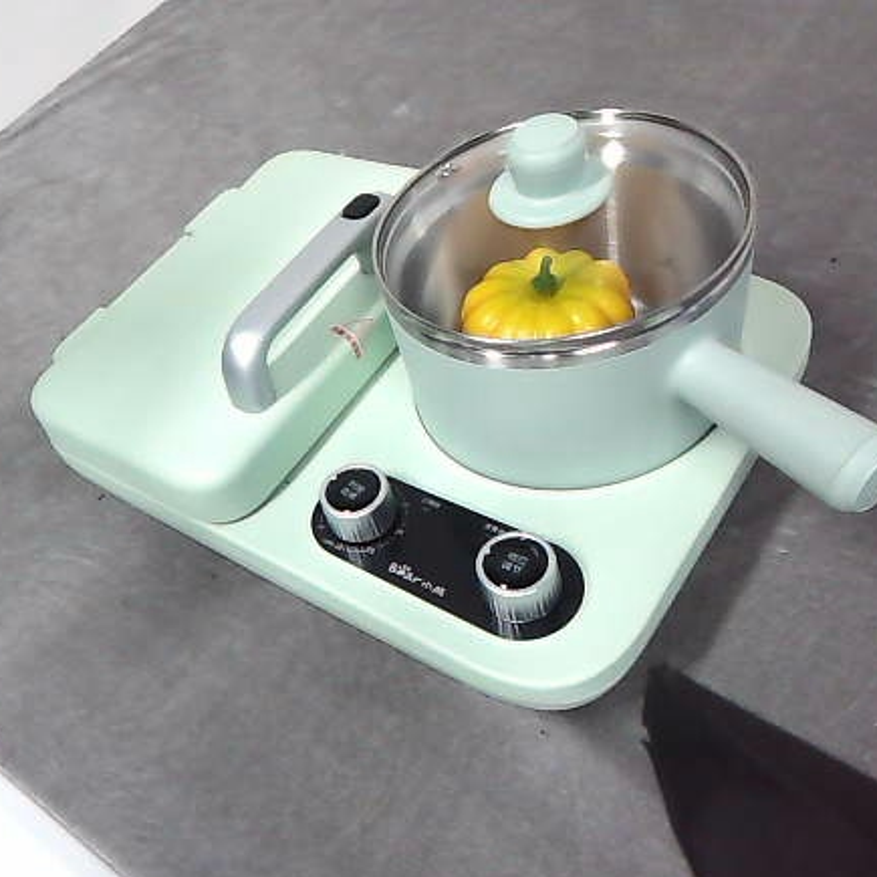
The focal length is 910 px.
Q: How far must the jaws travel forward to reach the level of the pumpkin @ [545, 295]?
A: Something like 31.9 centimeters.
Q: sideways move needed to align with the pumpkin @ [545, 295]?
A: Something like 10.9 centimeters right.
